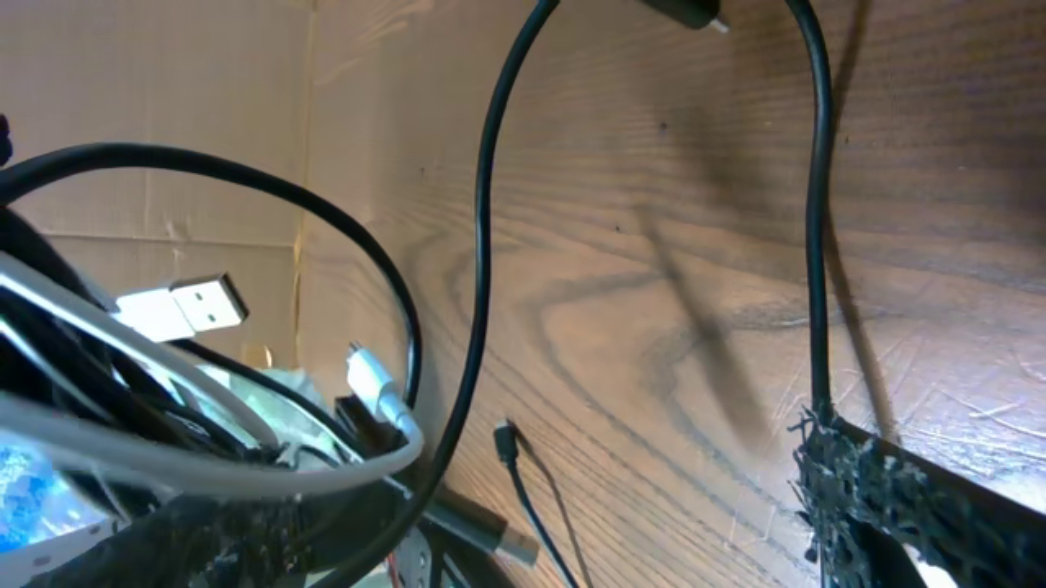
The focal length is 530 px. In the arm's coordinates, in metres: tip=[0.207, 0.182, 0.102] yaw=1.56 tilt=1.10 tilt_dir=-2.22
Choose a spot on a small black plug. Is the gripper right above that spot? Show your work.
Small black plug: at (505, 440)
Where the gripper would land: (849, 437)
Gap right in the picture ~ -0.195 m
Gap up in the picture ~ -0.024 m
Picture right, in the arm's axes = (cos(yaw), sin(yaw)) = (cos(1.56), sin(1.56)) = (0.011, 1.000)
Picture up, in the arm's axes = (-sin(yaw), cos(yaw)) = (-1.000, 0.011)
Move = gap right * picture right + gap up * picture up = -0.195 * (0.011, 1.000) + (-0.024) * (-1.000, 0.011) = (0.022, -0.195) m
Goal = tip + move = (0.207, 0.182) + (0.022, -0.195) = (0.229, -0.013) m
Length of the move = sqrt(0.022**2 + (-0.195)**2) = 0.196 m
Lined up (within 0.02 m)? 0.196 >= 0.02, so no
